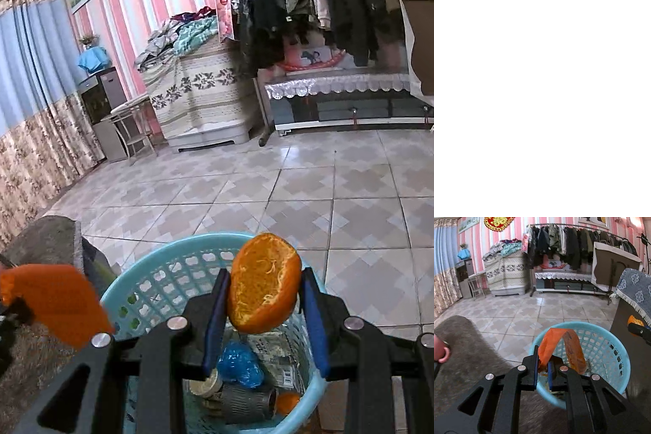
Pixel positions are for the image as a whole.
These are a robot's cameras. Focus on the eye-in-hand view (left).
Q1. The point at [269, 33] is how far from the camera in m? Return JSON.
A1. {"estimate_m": 1.34}

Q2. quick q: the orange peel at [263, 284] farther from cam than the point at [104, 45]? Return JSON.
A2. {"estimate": false}

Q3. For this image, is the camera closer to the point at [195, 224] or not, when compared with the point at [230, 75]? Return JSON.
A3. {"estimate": true}

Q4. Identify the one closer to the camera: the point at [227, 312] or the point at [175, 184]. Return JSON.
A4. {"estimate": "point at [227, 312]"}

